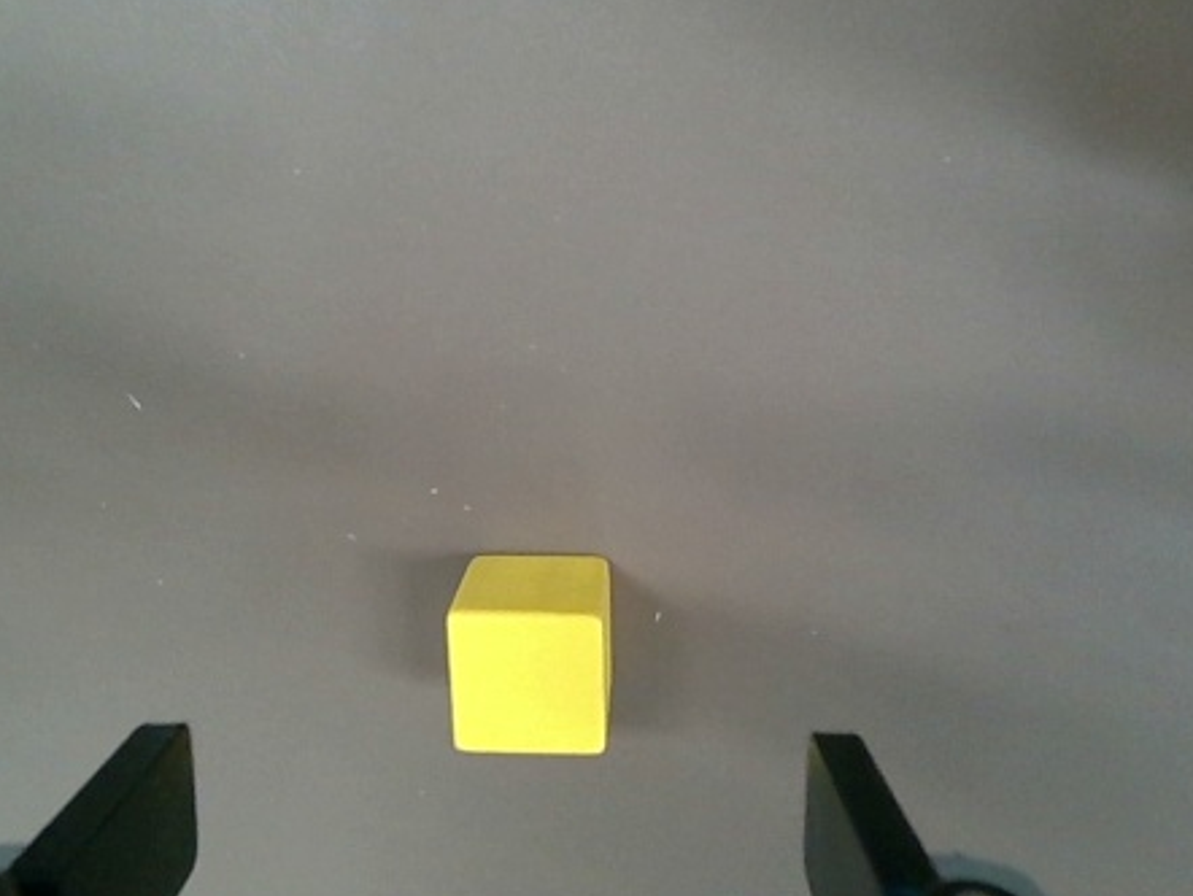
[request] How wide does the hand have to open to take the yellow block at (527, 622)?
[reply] Around 5.0 centimetres, I'd say.
